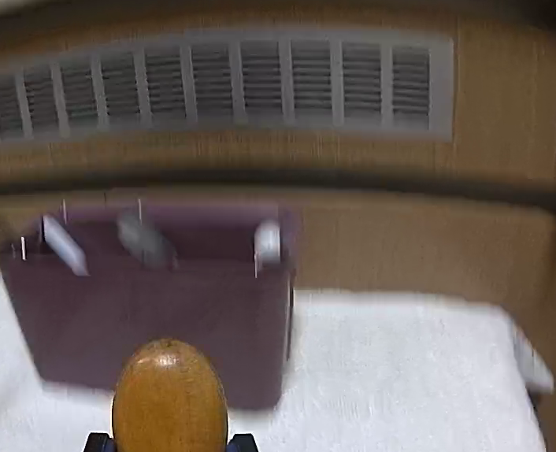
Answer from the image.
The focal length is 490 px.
**Along the viewing direction, how far away is the spot at column 35, row 176?**
16.1in

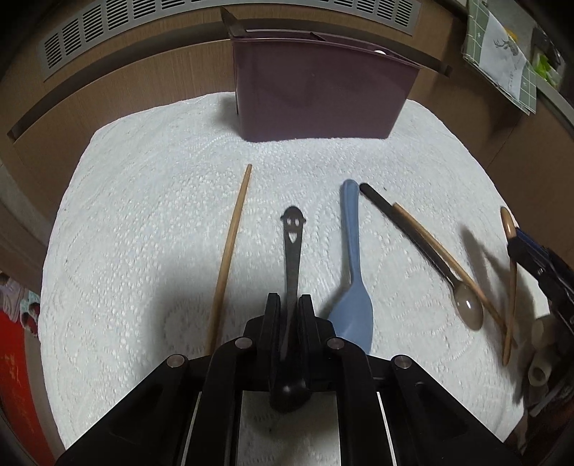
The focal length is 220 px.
**Along the viewing direction, how far away is the spot at column 171, row 149?**
7.4in

